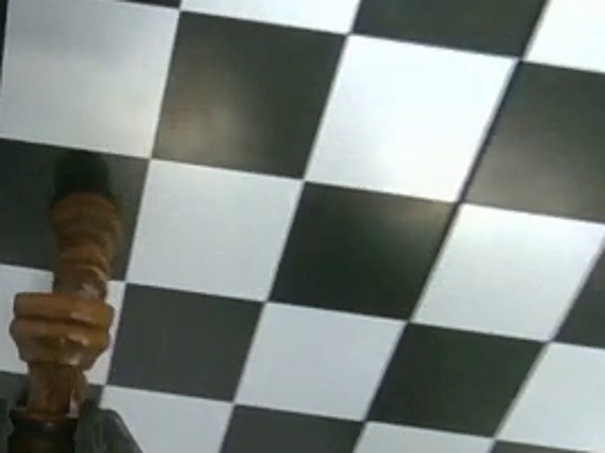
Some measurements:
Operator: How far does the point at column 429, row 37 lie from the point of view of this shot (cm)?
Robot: 19.4
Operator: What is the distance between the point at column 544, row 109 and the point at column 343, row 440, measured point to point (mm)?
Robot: 94
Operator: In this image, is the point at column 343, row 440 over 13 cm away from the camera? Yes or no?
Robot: yes
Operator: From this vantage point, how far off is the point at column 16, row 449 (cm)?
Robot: 13.2
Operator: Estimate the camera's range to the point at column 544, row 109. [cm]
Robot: 20.6
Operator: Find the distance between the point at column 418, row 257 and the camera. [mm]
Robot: 222
